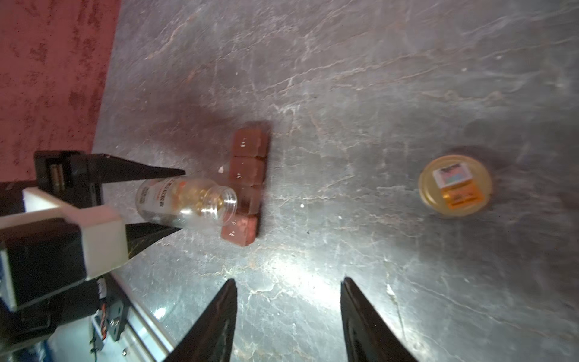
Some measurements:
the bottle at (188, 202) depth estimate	7.4 inches
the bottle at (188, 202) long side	3.9 inches
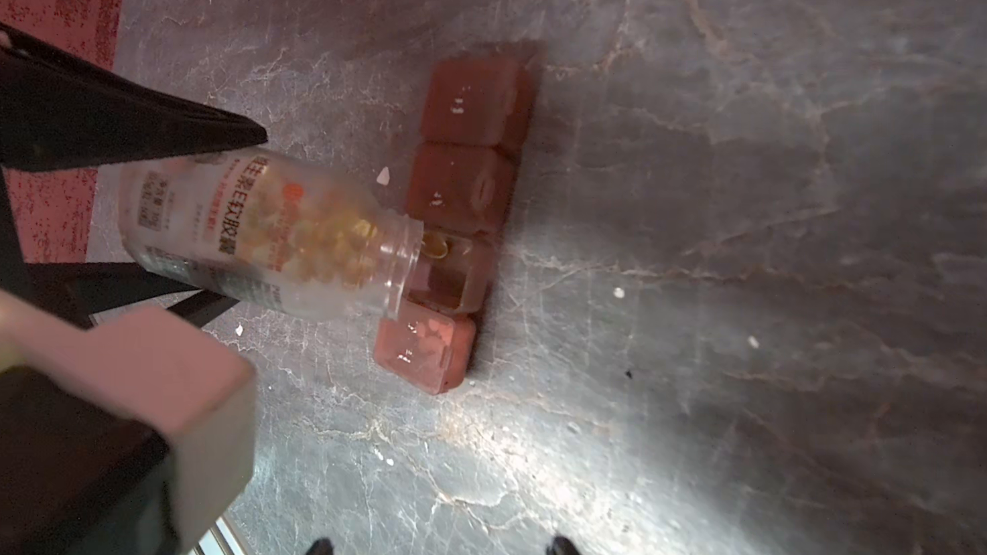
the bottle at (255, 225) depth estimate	5.5 inches
